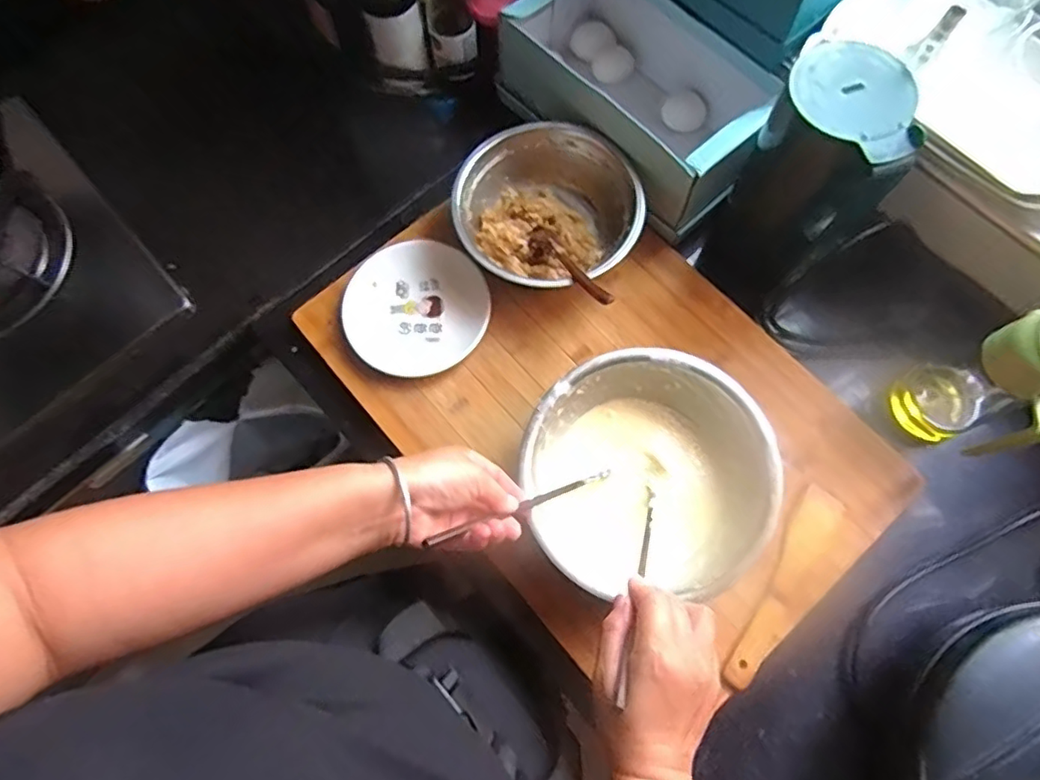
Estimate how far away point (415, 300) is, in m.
0.630
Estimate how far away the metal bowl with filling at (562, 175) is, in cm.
63.4
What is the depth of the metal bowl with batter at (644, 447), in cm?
54.5
